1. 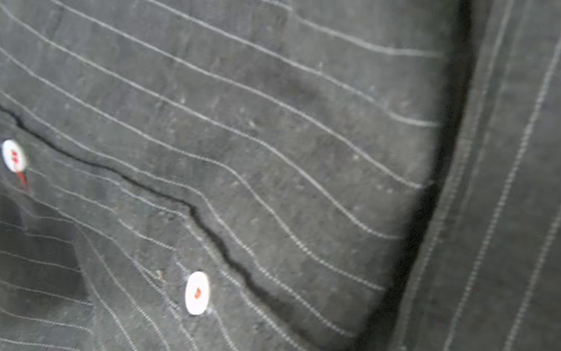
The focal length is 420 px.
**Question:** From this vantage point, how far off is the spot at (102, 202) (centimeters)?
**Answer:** Approx. 18.1 centimeters.

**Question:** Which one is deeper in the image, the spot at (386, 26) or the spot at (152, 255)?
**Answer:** The spot at (152, 255).

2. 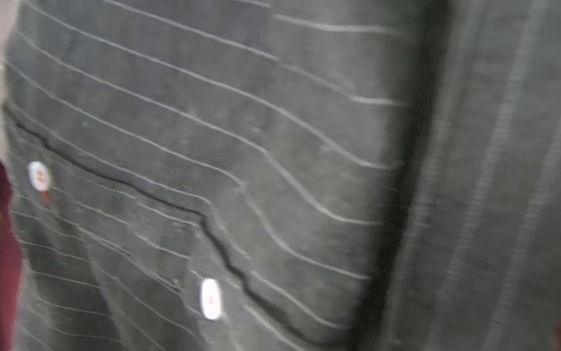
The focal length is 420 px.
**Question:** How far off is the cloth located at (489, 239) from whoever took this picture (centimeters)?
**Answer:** Approx. 8.0 centimeters.

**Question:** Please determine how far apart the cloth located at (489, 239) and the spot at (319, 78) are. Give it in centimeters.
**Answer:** Approx. 4.8 centimeters.

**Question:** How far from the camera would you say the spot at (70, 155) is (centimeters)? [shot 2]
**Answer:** Approx. 20.0 centimeters.

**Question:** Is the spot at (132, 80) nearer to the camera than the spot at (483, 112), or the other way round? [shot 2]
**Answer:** The spot at (483, 112).

